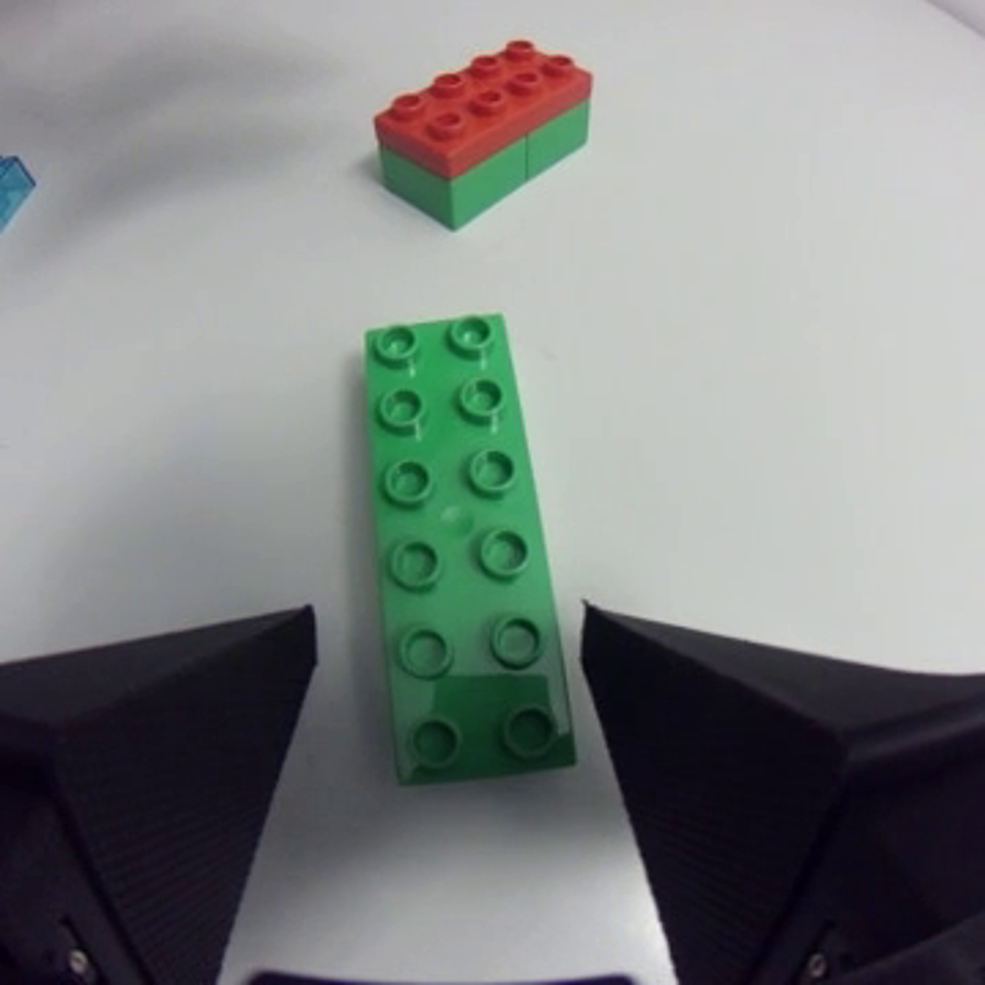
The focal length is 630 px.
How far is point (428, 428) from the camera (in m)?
0.127
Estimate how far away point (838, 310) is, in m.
0.158
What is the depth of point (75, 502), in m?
0.146
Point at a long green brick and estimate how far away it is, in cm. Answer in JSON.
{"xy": [469, 534], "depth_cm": 11.7}
